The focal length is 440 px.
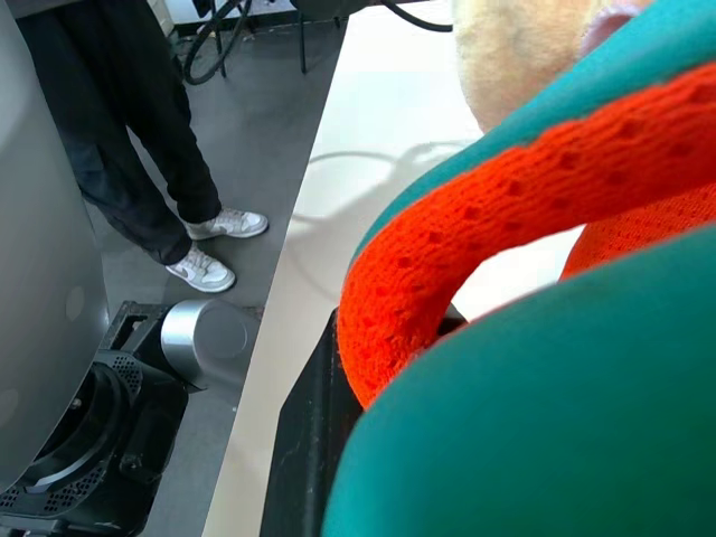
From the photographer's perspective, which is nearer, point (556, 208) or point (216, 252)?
point (556, 208)

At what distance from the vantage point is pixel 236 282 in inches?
48.01

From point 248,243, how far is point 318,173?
0.94 metres

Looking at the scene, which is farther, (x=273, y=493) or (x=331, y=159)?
(x=331, y=159)

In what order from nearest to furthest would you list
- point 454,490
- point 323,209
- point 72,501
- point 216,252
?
point 454,490 → point 72,501 → point 323,209 → point 216,252

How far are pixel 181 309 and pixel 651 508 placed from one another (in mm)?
361

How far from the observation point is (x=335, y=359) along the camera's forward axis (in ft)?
0.21

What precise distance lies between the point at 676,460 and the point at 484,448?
19 millimetres

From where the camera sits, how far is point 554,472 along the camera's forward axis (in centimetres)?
4.5

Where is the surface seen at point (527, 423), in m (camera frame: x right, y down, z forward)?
(0.019, 0.017, 0.047)

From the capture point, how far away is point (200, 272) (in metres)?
1.20

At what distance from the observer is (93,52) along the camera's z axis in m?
0.85

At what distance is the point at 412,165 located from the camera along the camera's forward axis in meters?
0.38

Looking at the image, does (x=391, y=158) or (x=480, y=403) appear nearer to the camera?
(x=480, y=403)

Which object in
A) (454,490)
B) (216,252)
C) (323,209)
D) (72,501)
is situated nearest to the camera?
(454,490)

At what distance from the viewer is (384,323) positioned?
5.8cm

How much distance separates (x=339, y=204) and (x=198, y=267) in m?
0.93

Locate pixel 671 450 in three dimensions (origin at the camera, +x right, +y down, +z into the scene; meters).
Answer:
(0.032, 0.019, 0.044)

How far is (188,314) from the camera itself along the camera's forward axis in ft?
1.16

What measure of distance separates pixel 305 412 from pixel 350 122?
15.70 inches

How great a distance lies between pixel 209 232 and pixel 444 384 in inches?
52.94

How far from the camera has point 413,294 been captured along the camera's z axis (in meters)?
0.06

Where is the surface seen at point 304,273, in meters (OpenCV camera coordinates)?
(-0.036, 0.004, 0.338)
